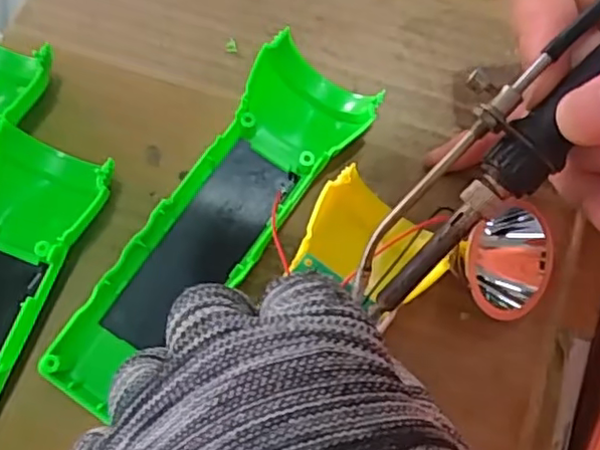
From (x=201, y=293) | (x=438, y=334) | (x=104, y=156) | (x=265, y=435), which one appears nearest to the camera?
(x=265, y=435)

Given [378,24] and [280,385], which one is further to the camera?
[378,24]

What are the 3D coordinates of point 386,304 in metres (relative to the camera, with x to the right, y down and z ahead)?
(0.030, 0.027, 0.215)

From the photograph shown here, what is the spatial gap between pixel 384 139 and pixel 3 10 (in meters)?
0.196

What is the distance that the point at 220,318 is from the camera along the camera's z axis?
0.491 ft

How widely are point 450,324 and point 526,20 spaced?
115 millimetres

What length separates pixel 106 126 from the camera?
0.904ft

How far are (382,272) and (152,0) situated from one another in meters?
0.176

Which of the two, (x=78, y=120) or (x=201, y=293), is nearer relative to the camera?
(x=201, y=293)

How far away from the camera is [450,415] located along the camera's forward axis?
23.9cm

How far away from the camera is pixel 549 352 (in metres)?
0.247

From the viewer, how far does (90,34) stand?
0.955 ft

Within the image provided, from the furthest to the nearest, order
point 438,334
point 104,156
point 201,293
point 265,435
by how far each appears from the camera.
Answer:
point 104,156 > point 438,334 > point 201,293 > point 265,435

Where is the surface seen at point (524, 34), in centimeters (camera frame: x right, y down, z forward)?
(7.3, -6.2, 20.7)

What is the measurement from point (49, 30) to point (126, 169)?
0.267ft

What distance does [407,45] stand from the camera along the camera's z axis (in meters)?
0.288

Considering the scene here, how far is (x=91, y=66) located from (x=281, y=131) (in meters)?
0.098

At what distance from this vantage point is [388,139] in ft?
0.902

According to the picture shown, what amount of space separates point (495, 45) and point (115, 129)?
0.578ft

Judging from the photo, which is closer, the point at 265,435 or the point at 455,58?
the point at 265,435

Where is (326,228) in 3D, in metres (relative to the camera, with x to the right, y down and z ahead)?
(0.010, 0.001, 0.250)

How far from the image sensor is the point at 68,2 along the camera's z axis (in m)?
0.297

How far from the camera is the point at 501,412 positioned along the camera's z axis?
23.8 centimetres
